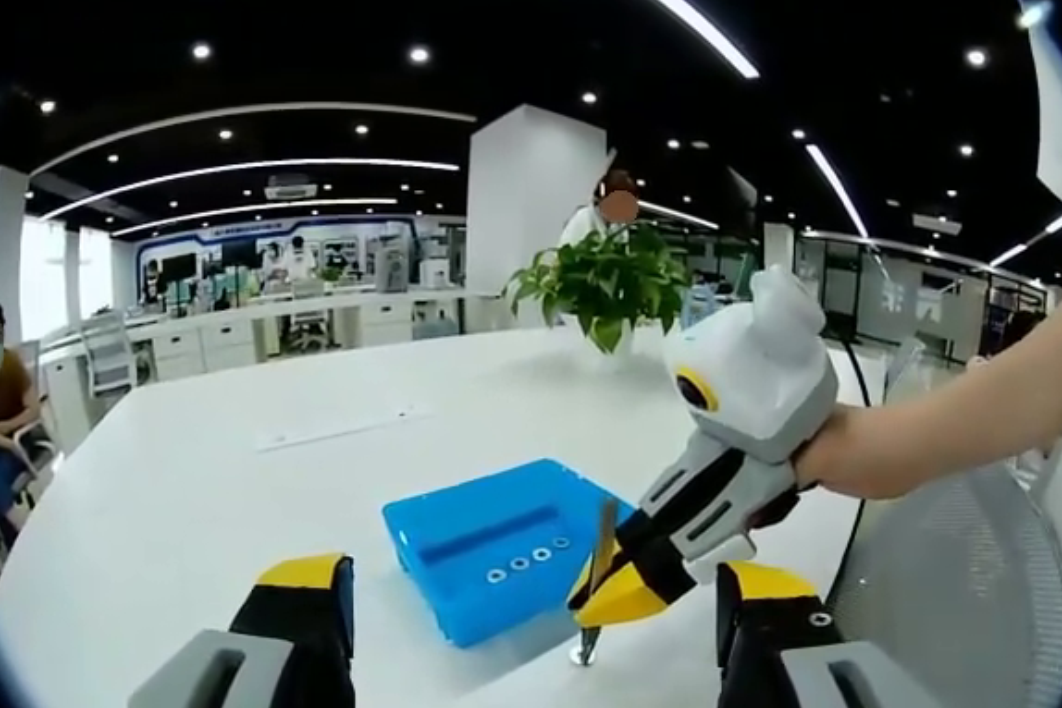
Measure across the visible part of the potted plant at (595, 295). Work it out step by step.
Actual size ≈ 32.1 cm
Opposite edges: (542, 314), (682, 265)
Size in pixels = √((682 - 542)² + (314 - 265)²) = 148 px
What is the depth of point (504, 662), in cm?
19.7
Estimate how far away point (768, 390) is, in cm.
14.7
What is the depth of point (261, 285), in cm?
420.4
